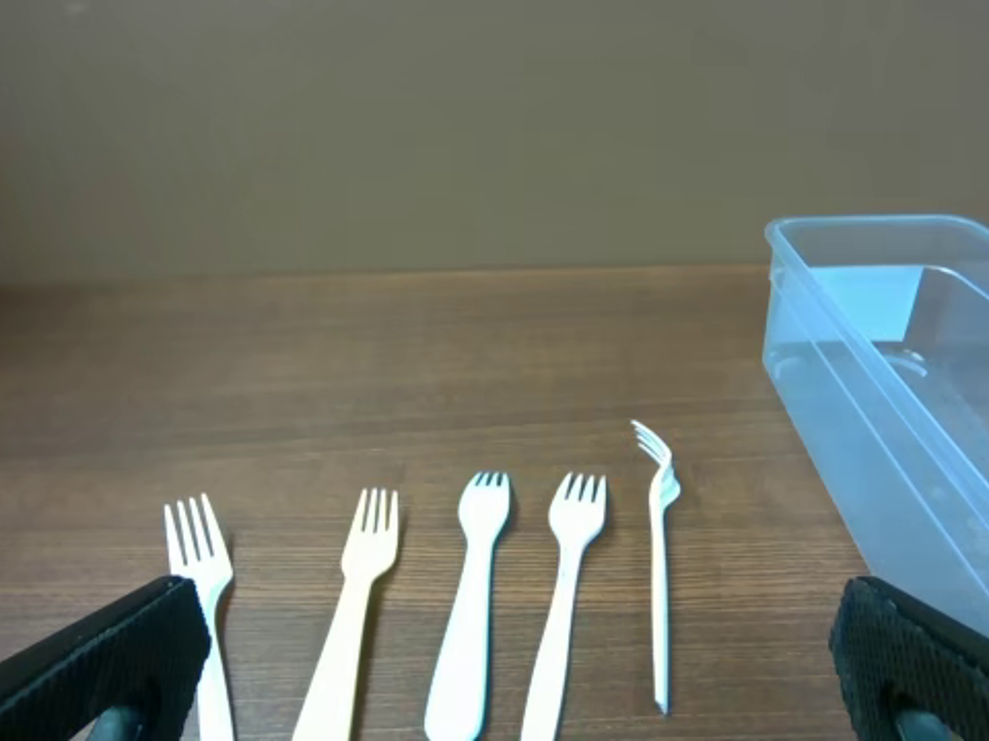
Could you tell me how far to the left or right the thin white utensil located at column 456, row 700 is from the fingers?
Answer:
Left by 0.026 meters.
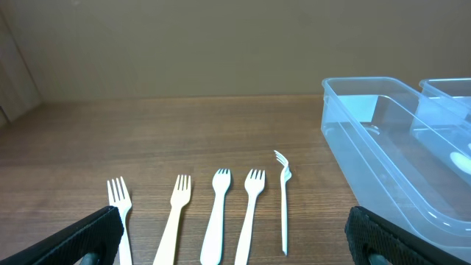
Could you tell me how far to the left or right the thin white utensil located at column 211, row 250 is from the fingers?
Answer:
Left by 0.026 meters.
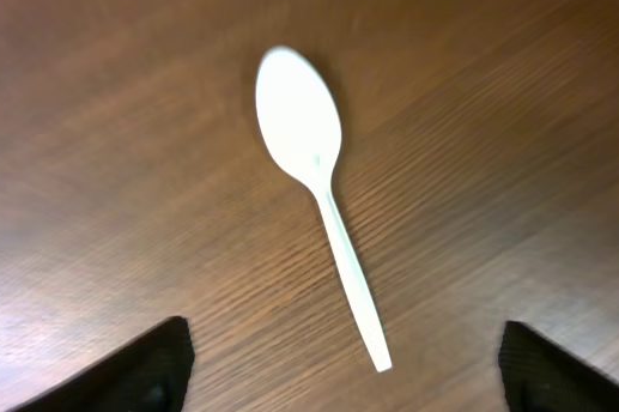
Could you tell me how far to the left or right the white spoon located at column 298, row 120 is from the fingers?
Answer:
Left by 0.022 meters.
